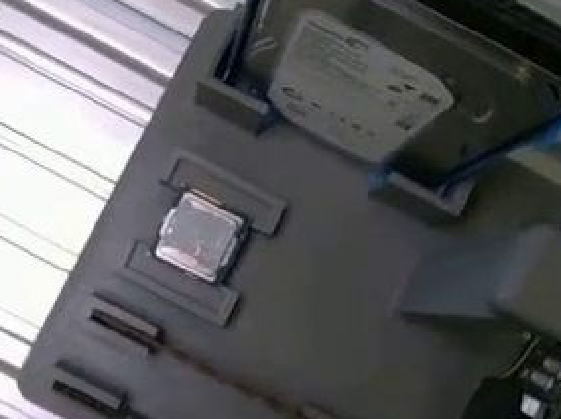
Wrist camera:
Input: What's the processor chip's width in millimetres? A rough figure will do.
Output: 35
